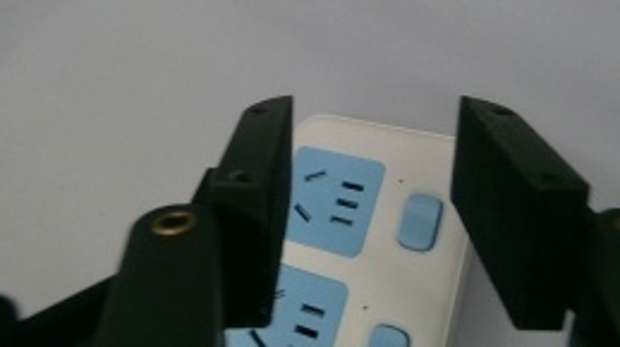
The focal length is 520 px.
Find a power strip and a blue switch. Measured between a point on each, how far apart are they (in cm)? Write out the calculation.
Power strip: at (377, 250), depth ~ 16.5 cm
Blue switch: at (422, 209), depth ~ 16.7 cm
Offset across the image ~ 1.9 cm
Depth offset = 16.7 - 16.5 = 0.2 cm
Distance = sqrt(offset across the image**2 + depth offset**2) = sqrt(1.9**2 + 0.2**2) = 1.9 cm
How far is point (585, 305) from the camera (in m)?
0.067
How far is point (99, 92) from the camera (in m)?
0.273
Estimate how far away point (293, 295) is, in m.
0.164
